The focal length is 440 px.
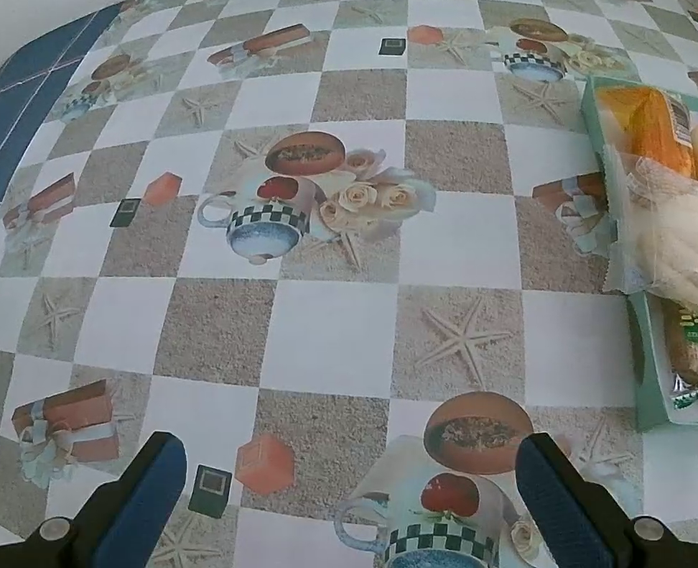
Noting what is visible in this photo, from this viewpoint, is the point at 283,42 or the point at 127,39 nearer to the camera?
the point at 283,42

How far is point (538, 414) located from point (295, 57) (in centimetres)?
32.1

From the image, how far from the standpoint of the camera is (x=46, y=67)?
1.465 ft

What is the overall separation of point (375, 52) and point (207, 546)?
358mm

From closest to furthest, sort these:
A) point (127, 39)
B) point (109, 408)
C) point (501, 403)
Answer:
point (501, 403) < point (109, 408) < point (127, 39)

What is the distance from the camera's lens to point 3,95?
0.450 m

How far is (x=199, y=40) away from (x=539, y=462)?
1.480 ft

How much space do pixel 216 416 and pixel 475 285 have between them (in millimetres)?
151

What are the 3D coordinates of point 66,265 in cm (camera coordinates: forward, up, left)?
(27.6, 1.7, 20.7)

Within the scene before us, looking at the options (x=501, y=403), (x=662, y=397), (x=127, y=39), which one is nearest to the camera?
(x=662, y=397)

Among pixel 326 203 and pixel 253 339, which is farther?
pixel 326 203

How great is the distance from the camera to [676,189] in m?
0.171

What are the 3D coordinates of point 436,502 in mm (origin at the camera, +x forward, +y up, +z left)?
(180, -98, -40)

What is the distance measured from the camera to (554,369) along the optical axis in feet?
0.656

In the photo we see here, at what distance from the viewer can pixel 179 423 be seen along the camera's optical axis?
21.4 cm

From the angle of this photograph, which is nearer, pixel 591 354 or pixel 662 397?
pixel 662 397

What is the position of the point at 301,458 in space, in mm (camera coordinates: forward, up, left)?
(198, -83, 23)

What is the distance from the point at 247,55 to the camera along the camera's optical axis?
0.348 metres

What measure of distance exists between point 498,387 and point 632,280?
0.272ft

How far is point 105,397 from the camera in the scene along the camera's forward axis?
0.742ft

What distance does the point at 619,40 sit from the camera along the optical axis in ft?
1.007

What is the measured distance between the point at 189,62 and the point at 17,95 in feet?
1.010

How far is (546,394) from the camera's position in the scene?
0.195 meters
